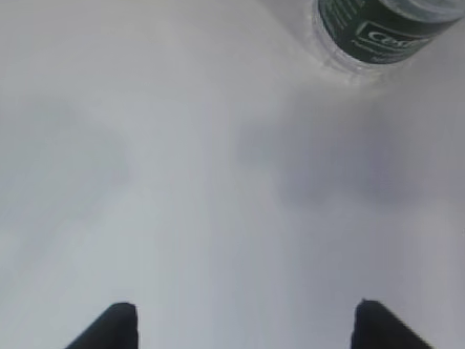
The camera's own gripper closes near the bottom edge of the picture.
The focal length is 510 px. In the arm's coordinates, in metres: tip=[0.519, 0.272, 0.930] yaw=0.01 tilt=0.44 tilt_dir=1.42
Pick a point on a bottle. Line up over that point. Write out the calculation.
Bottle: at (378, 15)
Going straight down, the gripper lands at: (220, 281)
Offset right in the picture: about 0.058 m
Offset up in the picture: about 0.110 m
Picture right, in the arm's axes = (cos(yaw), sin(yaw)) = (cos(0.01), sin(0.01)) = (1.000, 0.010)
Picture up, in the arm's axes = (-sin(yaw), cos(yaw)) = (-0.010, 1.000)
Move = offset right * picture right + offset up * picture up = 0.058 * (1.000, 0.010) + 0.110 * (-0.010, 1.000) = (0.057, 0.111) m
Goal = tip + move = (0.519, 0.272) + (0.057, 0.111) = (0.576, 0.383) m
Distance to move = sqrt(0.057^2 + 0.111^2) = 0.125 m
Lined up before the move (within 0.02 m)? 0.125 >= 0.02, so no
